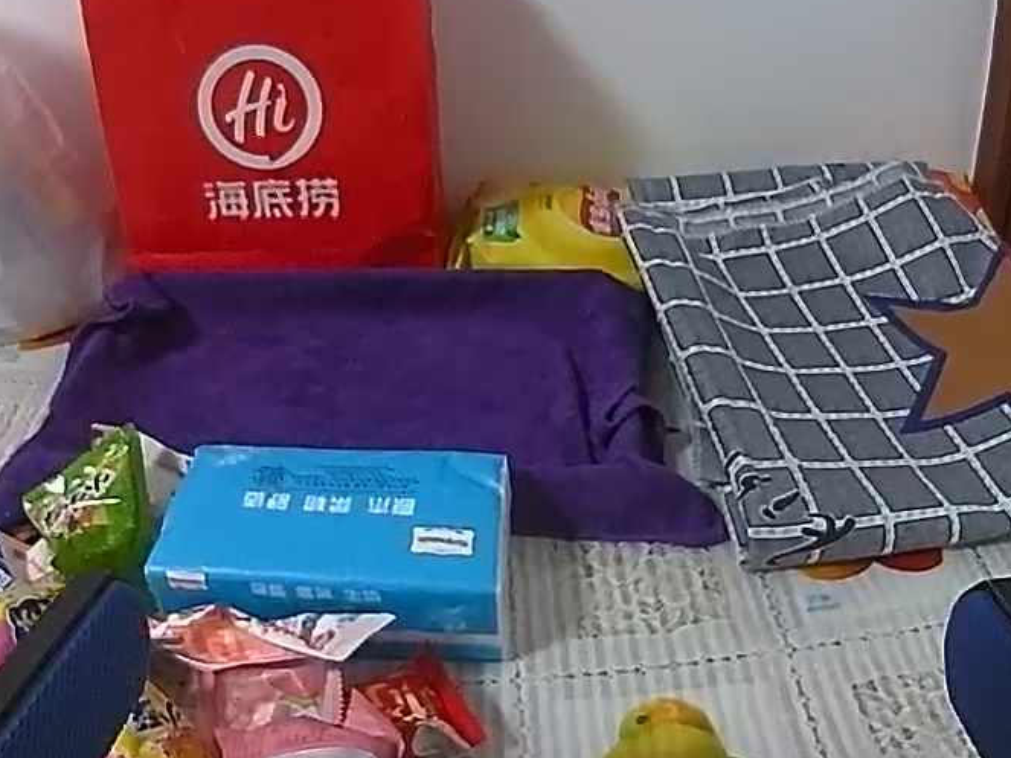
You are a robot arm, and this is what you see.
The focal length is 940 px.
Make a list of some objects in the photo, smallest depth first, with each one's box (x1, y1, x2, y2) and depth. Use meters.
red candy wrapper: [355, 648, 486, 756], 0.355 m
blue box: [145, 445, 509, 660], 0.384 m
green snack bag: [23, 426, 156, 581], 0.389 m
yellow snack bag: [448, 183, 640, 290], 0.665 m

